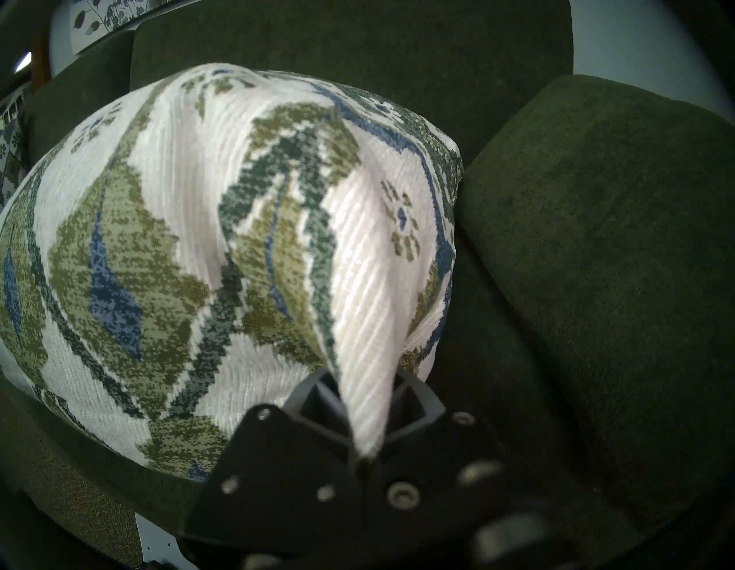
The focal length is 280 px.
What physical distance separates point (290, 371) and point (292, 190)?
0.071 m

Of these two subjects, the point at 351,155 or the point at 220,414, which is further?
the point at 220,414

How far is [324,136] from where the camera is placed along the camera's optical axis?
0.243 feet

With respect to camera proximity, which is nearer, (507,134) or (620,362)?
(620,362)

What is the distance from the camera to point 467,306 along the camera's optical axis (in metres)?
0.293

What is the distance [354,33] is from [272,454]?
59.7cm

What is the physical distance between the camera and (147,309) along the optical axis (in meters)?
0.090

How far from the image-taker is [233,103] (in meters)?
0.075

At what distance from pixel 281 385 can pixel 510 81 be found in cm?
55.0

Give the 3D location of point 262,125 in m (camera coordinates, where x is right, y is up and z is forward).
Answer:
(-0.028, 0.043, 0.073)

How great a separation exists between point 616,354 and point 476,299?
16.8 centimetres

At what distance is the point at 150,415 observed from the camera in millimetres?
109

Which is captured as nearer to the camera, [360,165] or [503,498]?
[503,498]

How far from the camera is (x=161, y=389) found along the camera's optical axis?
0.340 feet

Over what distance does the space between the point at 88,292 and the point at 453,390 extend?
24.8 centimetres

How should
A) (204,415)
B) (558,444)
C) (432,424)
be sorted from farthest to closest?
(558,444), (204,415), (432,424)

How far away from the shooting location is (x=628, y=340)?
12.9 centimetres

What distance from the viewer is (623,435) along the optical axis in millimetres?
116

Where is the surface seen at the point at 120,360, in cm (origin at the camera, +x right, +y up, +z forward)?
(-9.7, -3.1, 9.7)

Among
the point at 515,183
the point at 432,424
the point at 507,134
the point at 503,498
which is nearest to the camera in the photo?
the point at 503,498

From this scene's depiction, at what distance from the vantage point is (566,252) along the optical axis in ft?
0.623

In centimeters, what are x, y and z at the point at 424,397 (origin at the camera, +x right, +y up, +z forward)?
(1.9, -3.6, 8.6)

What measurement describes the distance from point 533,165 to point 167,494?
462 mm
